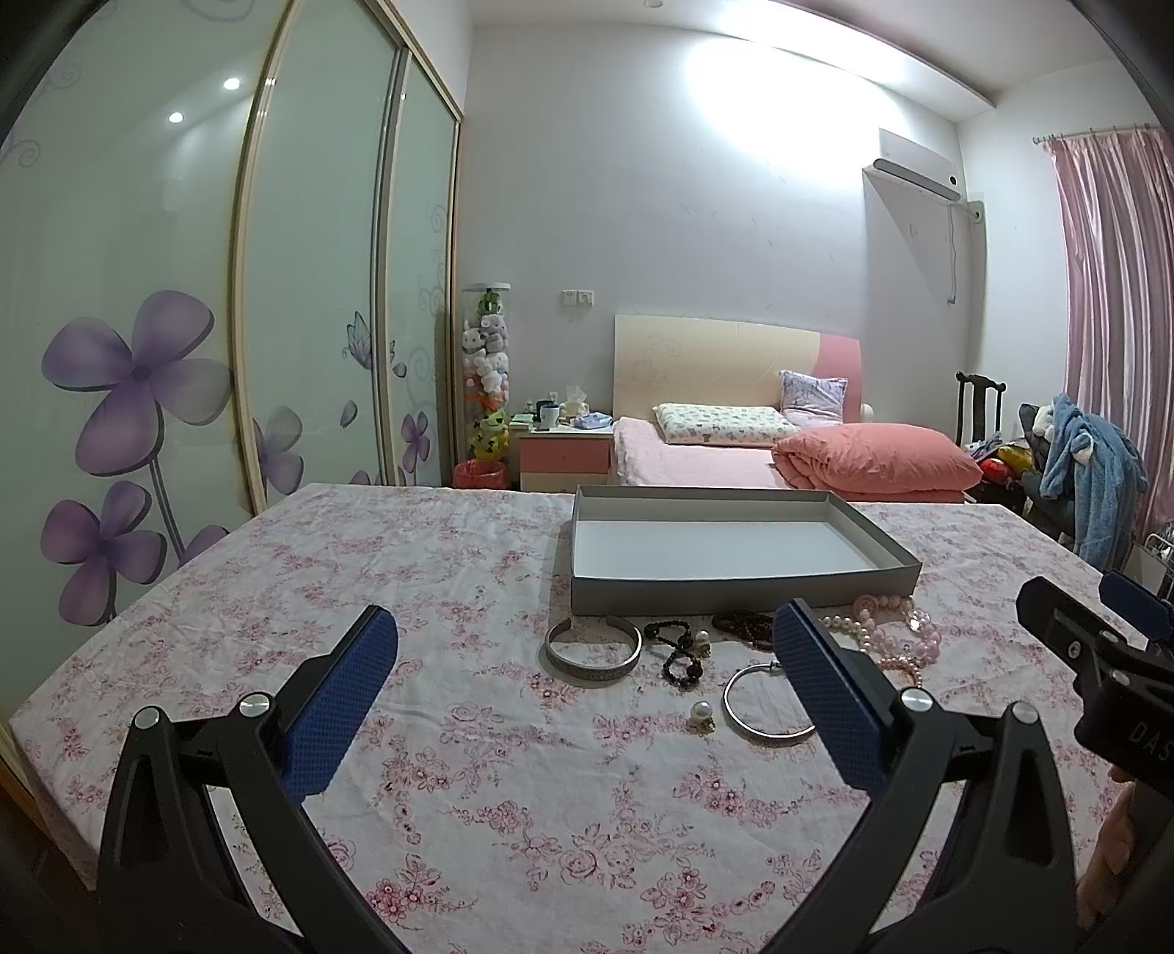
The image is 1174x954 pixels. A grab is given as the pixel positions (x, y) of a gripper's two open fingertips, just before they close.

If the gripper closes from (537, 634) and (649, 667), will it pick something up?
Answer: Yes

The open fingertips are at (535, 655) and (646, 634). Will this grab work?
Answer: Yes

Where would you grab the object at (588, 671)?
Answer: [[530, 644], [656, 649]]

